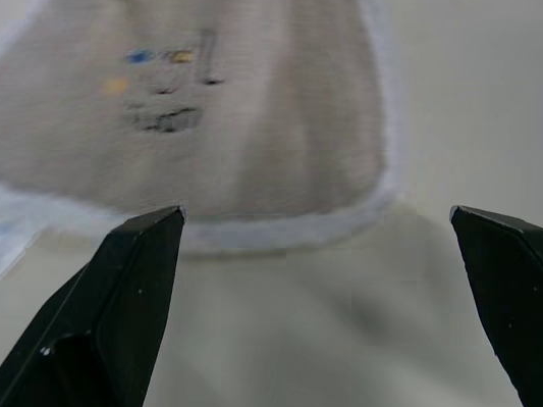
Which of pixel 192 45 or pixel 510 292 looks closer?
pixel 510 292

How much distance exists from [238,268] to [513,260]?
0.074 meters

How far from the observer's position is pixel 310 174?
0.134m

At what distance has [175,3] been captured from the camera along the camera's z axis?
18.1cm

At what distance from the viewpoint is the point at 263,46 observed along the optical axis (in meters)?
0.163

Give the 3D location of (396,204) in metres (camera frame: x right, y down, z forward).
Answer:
(0.039, 0.000, 0.125)

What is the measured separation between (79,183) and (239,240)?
0.064 meters

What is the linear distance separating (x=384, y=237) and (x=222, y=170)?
0.191 feet

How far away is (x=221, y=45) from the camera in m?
0.166

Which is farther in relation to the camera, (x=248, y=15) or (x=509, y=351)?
(x=248, y=15)

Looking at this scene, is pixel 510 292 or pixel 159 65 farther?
pixel 159 65

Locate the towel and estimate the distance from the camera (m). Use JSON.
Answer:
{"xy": [215, 107], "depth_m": 0.153}

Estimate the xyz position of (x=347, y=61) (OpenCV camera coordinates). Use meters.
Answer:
(0.029, -0.055, 0.154)

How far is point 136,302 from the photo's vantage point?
2.80 inches

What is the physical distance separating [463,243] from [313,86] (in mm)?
83

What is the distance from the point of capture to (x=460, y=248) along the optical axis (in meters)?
0.096

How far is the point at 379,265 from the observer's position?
0.117 m

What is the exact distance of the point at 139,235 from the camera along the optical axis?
0.076 meters
